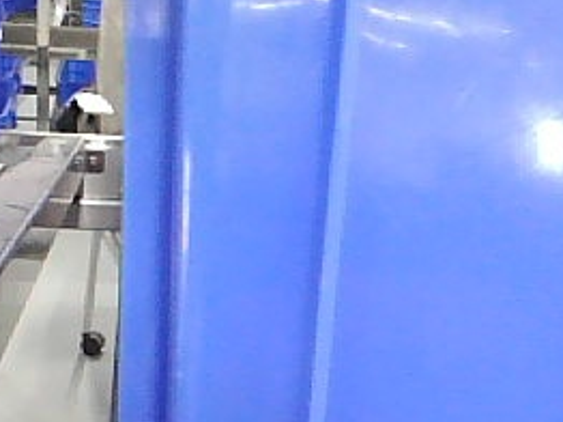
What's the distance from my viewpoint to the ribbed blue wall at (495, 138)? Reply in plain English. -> The depth is 20.6cm.
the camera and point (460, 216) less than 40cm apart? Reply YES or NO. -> YES
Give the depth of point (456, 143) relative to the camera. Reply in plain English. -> The depth is 20.8cm.
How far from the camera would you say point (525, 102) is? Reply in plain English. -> 20.6cm, roughly.
